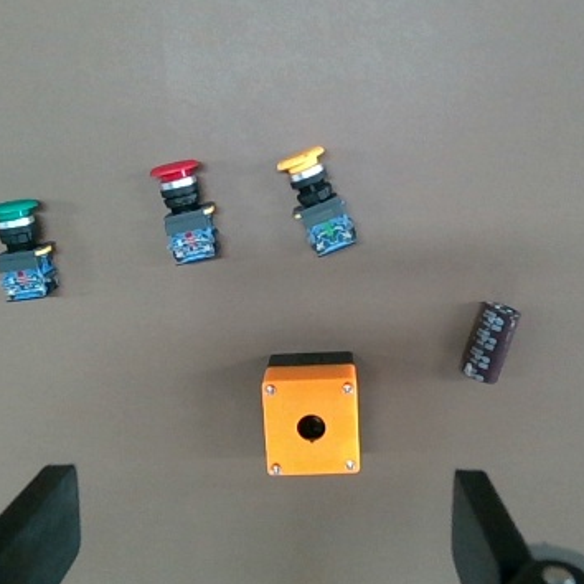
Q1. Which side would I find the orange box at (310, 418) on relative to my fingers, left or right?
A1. Right

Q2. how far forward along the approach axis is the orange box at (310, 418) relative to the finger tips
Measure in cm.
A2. 32.6 cm

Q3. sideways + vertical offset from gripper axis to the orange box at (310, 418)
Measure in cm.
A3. Right: 1.1 cm, down: 10.8 cm

